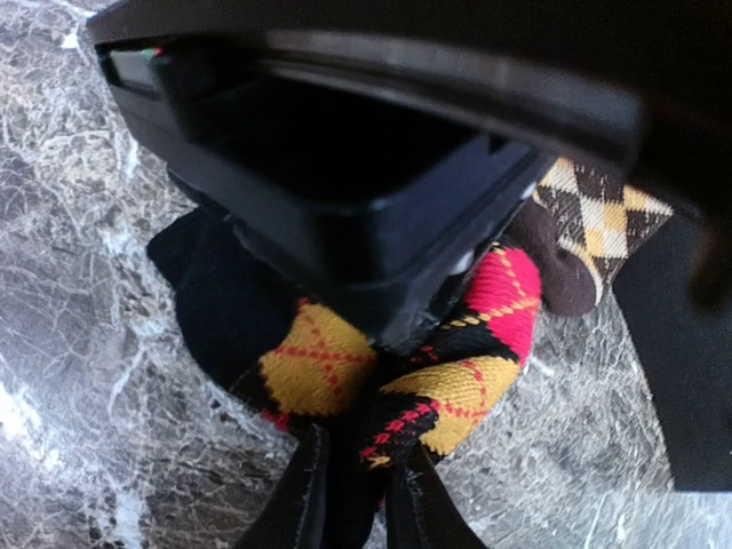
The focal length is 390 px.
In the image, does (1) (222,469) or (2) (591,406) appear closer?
(1) (222,469)

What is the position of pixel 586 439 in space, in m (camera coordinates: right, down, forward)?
(0.108, 0.078, 0.150)

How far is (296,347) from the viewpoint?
9.3 cm

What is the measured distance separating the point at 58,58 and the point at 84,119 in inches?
1.25

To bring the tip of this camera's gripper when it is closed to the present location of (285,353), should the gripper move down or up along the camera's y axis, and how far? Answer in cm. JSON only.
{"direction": "up", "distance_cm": 3.2}

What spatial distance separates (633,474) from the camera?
0.536ft

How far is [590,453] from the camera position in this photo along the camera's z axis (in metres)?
0.150

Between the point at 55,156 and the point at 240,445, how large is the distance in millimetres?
98

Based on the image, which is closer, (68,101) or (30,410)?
(30,410)

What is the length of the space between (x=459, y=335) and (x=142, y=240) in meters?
0.087

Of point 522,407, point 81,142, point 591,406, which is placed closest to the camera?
point 81,142

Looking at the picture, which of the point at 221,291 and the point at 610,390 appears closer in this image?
the point at 221,291

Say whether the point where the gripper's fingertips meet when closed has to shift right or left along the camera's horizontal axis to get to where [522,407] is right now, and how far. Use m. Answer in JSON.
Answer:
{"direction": "right", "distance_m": 0.064}

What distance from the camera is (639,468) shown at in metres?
0.168

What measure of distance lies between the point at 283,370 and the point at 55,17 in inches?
6.01

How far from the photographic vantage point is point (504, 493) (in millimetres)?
123

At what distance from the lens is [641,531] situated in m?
0.159

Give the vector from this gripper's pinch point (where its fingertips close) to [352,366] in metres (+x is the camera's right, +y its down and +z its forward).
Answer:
(-0.001, -0.029, 0.002)

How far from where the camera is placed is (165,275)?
0.095 m

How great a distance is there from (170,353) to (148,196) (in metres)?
0.044

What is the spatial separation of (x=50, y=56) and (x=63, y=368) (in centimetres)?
10.5

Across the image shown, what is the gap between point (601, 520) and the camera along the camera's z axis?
0.471 ft

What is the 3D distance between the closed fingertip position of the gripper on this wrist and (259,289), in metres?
0.054

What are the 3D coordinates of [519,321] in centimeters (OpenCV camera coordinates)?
(4.5, 1.3, 10.0)

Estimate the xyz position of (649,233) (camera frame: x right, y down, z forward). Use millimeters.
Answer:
(137, -18, 146)

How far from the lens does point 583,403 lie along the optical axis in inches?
6.08

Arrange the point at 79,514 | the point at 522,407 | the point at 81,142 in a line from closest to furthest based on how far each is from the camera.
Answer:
the point at 79,514 < the point at 81,142 < the point at 522,407
